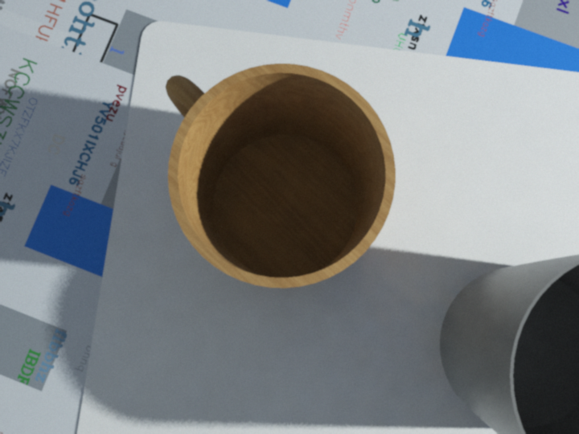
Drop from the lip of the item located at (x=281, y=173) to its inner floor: 9.9 cm
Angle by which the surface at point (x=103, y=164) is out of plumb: 90°
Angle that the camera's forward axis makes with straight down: 6°
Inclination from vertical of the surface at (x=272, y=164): 90°
